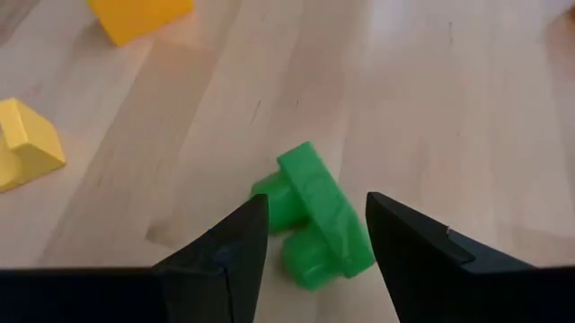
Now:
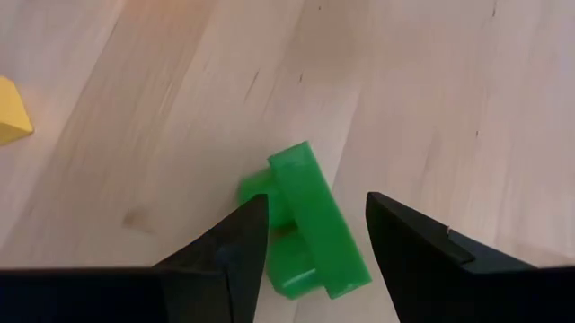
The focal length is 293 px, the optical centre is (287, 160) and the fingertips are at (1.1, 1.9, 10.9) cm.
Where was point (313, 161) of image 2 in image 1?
[318, 159]
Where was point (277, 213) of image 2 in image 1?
[290, 209]
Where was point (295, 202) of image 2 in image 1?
[307, 197]
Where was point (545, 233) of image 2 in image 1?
[537, 216]
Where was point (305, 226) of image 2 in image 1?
[318, 219]
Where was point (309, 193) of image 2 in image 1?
[318, 188]
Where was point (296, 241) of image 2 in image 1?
[312, 234]
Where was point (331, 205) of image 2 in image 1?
[341, 198]
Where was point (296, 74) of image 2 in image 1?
[293, 100]
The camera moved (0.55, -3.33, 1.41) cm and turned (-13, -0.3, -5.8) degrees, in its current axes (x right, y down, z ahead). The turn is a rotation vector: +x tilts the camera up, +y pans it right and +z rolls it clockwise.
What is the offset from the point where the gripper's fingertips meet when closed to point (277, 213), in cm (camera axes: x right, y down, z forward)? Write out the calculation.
Same point in image 1: (290, 209)
Lens distortion: small
With the camera's turn undone = (290, 209) rotated by (13, 0.3, 5.8) degrees = (290, 142)
Disparity in y = 142 − 213 = -71 px
Pixels from centre = 142 − 160 = -18 px
Depth = (focal length × move down − pixels from centre × move ahead) ÷ disparity = (293 × (-3.33) − (-18) × 1.41) ÷ (-71) = (-975.69 − (-25.38)) ÷ (-71) = -950.31 ÷ (-71) = 13.4 cm
Right of the camera = (x − centre x) × depth ÷ focal length = (277 − 287) × 13.4 ÷ 293 = -0.5 cm
Down from the camera = (y − centre y) × depth ÷ focal length = (213 − 160) × 13.4 ÷ 293 = 2.4 cm
From the fingertips = (right, down, depth) − fingertips = (-0.5, 2.4, 13.4) − (1.1, 1.9, 10.9) = (-1.6, 0.5, 2.5) cm
Is that point where the fingertips would close? no
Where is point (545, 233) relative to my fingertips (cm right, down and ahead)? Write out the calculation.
Same point in image 1: (537, 216)
Lens distortion: small
With the camera's turn undone = (537, 216) rotated by (13, 0.3, 5.8) degrees = (530, 173)
Disparity in y = 173 − 233 = -60 px
Pixels from centre = 173 − 160 = 13 px
Depth = (focal length × move down − pixels from centre × move ahead) ÷ disparity = (293 × (-3.33) − 13 × 1.41) ÷ (-60) = (-975.69 − 18.33) ÷ (-60) = -994.02 ÷ (-60) = 16.6 cm
Right of the camera ≈ 14.8 cm
Down from the camera ≈ 4.2 cm
From the fingertips = (right, down, depth) − fingertips = (14.8, 4.2, 16.6) − (1.1, 1.9, 10.9) = (13.7, 2.3, 5.7) cm
Is that point where the fingertips would close? no
